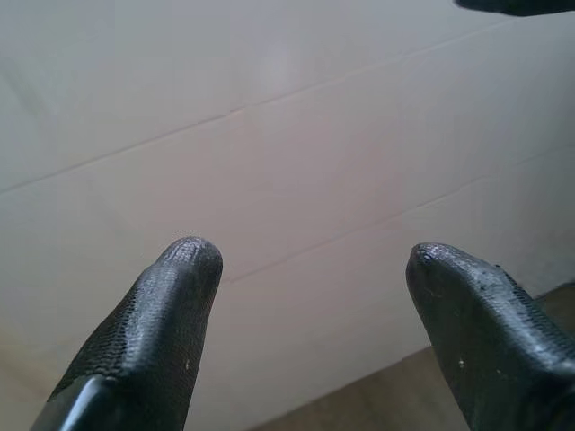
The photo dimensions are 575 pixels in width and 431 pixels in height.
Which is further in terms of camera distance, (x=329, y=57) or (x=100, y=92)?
(x=329, y=57)

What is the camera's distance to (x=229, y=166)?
0.47 metres

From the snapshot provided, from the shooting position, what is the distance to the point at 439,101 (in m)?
0.52

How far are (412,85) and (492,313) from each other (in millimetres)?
478

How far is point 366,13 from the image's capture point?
0.41m

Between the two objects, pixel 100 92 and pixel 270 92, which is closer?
pixel 100 92

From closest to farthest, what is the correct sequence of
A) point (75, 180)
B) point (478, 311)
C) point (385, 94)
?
point (478, 311)
point (75, 180)
point (385, 94)

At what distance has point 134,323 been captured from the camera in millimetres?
62

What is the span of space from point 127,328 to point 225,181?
425 mm

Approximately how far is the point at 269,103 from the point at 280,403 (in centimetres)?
72.2

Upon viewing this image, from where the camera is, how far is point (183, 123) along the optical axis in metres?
0.42

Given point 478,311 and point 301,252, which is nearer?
point 478,311

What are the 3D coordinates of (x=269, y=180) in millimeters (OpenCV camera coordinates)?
(-30, -49, 499)

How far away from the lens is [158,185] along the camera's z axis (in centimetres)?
45.1

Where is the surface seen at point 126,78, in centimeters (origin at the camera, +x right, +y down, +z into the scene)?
(-16.7, -14.1, 37.1)

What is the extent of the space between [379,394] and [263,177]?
0.65 metres

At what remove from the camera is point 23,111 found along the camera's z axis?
1.177ft

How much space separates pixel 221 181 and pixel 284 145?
93 mm

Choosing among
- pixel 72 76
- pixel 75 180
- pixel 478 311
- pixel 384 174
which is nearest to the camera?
pixel 478 311

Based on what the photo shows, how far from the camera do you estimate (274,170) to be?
1.614 feet

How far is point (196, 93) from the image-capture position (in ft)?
1.32

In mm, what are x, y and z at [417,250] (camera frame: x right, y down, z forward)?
(33, 9, 97)

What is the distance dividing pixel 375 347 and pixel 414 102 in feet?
1.93
